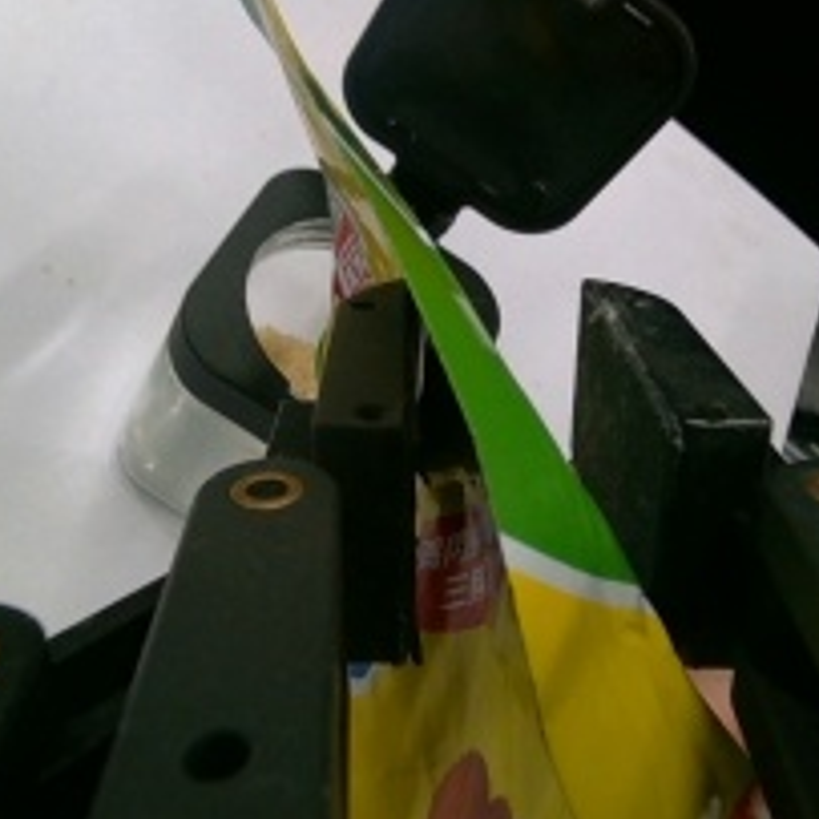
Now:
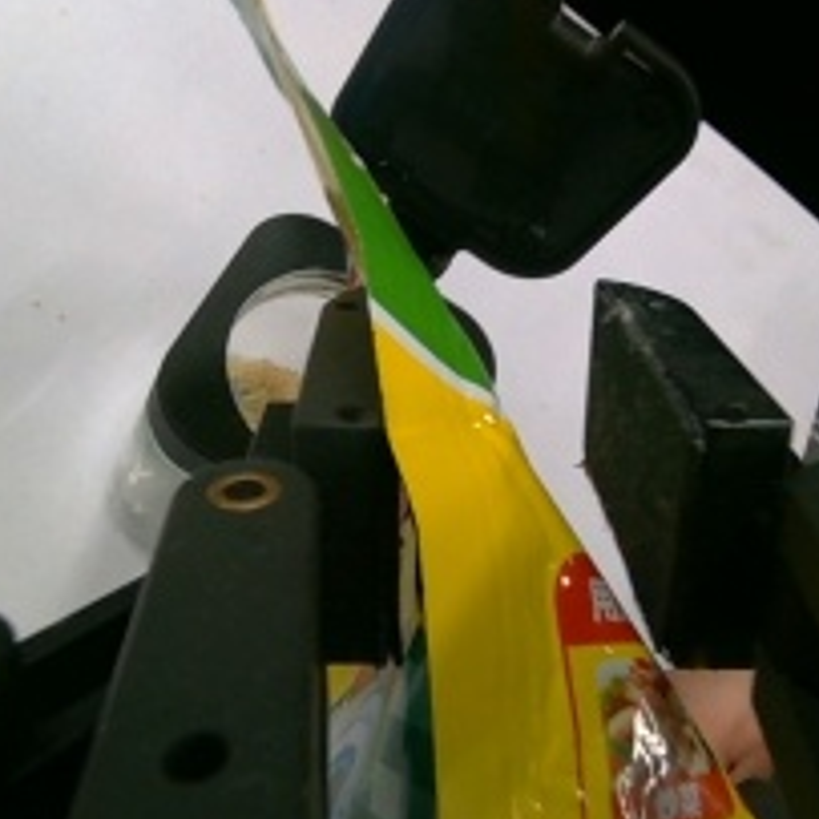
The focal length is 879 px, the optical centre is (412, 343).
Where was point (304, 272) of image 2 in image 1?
[315, 222]
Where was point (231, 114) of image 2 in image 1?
[234, 100]
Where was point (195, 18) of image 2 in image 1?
[198, 10]
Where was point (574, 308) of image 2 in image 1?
[563, 294]
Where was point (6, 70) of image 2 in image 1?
[17, 49]
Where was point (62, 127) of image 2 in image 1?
[71, 104]
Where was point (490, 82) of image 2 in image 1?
[498, 37]
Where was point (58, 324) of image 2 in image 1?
[67, 288]
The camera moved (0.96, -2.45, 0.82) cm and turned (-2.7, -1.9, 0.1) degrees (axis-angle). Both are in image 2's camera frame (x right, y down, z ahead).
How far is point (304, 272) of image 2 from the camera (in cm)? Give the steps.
Match in image 1: (315, 222)
Lens distortion: small
Without the rotation = (315, 222) rotated by (2.7, 1.9, -0.1) degrees = (344, 180)
Parallax in y = 180 - 272 = -92 px
Pixels from centre = 180 - 343 = -163 px
Depth = (focal length * move down - pixels from centre * move ahead) / parallax = (879 * (-2.45) - (-163) * 0.82) / (-92) = (-2153.55 - (-133.66)) / (-92) = -2019.89 / (-92) = 22.0 cm
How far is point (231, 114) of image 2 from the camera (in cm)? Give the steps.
Match in image 1: (234, 100)
Lens distortion: small
Without the rotation = (234, 100) rotated by (2.7, 1.9, -0.1) degrees = (261, 57)
Parallax in y = 57 - 114 = -57 px
Pixels from centre = 57 - 343 = -286 px
Depth = (focal length * move down - pixels from centre * move ahead) / parallax = (879 * (-2.45) - (-286) * 0.82) / (-57) = (-2153.55 - (-234.52)) / (-57) = -1919.03 / (-57) = 33.7 cm
